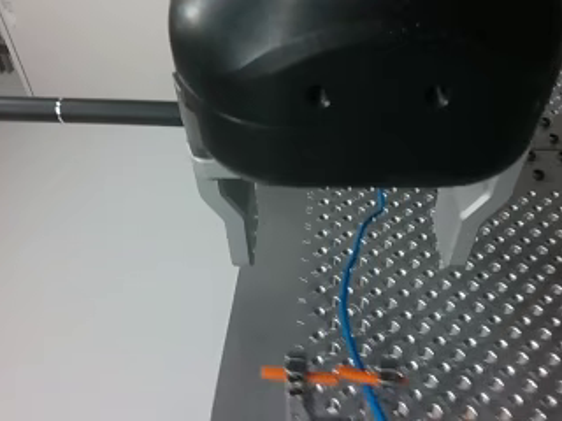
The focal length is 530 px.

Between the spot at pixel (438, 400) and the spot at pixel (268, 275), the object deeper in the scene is the spot at pixel (268, 275).
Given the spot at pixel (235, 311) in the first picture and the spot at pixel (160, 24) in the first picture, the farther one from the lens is the spot at pixel (160, 24) in the first picture.
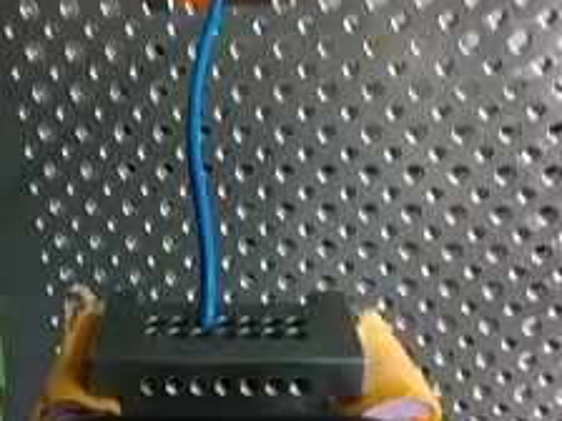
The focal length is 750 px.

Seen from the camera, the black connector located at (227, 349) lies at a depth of 0.112 meters.
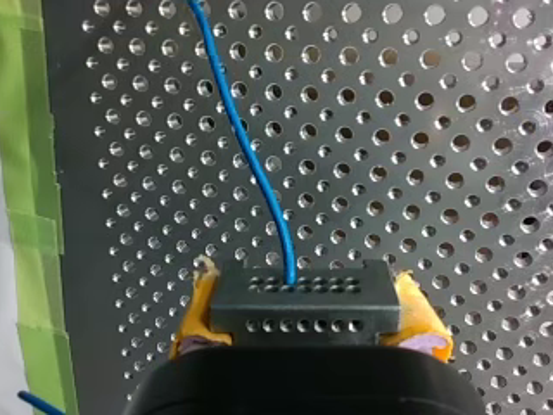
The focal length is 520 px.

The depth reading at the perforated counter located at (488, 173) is 0.267 meters.
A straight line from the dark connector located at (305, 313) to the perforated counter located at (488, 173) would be 0.191 meters long.
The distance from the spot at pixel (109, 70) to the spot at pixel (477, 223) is 0.226 meters.
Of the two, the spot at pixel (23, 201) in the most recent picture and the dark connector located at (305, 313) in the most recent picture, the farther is the spot at pixel (23, 201) in the most recent picture.
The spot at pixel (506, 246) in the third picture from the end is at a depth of 0.409 meters.
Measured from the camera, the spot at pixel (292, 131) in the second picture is 0.364 meters away.
